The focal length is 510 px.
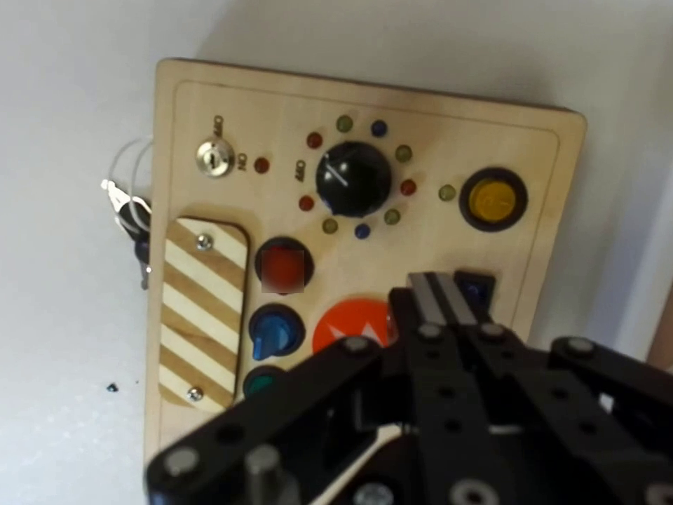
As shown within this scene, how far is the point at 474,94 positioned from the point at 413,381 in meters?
0.134

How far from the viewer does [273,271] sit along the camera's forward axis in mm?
195

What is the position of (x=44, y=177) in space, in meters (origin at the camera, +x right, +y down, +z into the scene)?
(-0.130, -0.033, 0.229)

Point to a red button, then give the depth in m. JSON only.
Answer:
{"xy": [283, 266], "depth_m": 0.194}

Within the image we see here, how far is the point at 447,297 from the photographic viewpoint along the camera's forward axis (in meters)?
0.152

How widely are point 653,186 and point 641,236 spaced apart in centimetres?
1.8

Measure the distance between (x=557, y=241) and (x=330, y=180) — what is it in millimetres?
100

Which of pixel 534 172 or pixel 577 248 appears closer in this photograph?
pixel 534 172

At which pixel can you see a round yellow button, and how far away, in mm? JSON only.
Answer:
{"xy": [493, 200], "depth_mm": 179}

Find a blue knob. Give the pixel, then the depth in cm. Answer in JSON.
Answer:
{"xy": [276, 332], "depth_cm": 19.9}

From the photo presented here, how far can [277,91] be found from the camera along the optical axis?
178mm

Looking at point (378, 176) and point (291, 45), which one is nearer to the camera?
point (378, 176)

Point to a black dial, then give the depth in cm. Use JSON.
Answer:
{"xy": [353, 179], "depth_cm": 17.4}

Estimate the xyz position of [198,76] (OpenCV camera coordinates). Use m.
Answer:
(-0.048, -0.062, 0.179)

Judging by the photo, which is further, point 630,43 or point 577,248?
point 577,248

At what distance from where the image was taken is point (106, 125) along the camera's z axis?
8.58 inches

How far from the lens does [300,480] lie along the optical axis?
0.325 ft

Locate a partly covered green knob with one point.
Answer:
[261,384]

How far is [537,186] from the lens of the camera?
0.178m

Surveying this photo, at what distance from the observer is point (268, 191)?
0.621 feet

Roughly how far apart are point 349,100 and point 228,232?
65 mm

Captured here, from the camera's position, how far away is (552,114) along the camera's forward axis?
17.0cm
